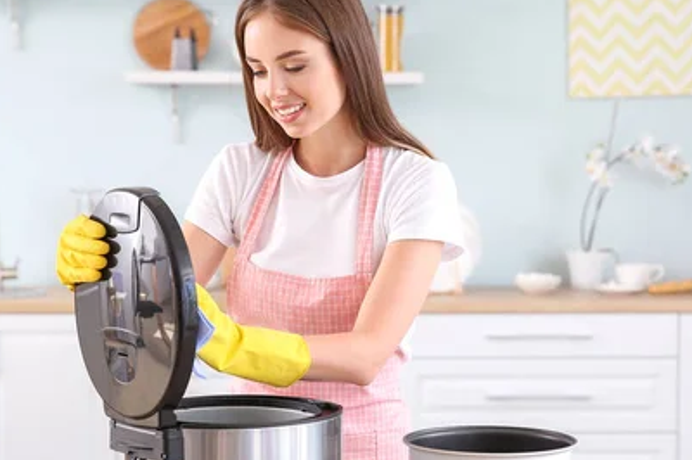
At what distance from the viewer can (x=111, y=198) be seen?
1.60 m

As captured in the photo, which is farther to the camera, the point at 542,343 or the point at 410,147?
the point at 542,343

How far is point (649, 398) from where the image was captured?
13.8 ft

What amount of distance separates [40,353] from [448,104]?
1.48m

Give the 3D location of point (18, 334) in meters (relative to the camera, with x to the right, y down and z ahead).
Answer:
(-0.91, 0.29, 4.16)

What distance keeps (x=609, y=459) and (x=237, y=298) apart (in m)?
2.26

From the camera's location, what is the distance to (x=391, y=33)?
175 inches

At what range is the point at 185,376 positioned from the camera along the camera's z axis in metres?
1.52

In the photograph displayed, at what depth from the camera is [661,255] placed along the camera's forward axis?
4.71 meters

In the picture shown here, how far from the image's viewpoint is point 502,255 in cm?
471

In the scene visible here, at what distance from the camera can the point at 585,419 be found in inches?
165

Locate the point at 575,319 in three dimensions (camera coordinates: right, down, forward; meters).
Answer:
(0.64, 0.25, 4.17)

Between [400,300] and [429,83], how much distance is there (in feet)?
9.07

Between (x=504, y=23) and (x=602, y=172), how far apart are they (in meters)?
0.57

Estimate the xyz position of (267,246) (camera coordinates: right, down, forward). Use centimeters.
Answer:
(-11, 2, 218)

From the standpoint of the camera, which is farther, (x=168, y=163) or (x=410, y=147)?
(x=168, y=163)

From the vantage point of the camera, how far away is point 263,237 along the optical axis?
86.5 inches

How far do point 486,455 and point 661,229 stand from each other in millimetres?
3206

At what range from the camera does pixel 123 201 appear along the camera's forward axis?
157 centimetres

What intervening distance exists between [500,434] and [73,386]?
101 inches
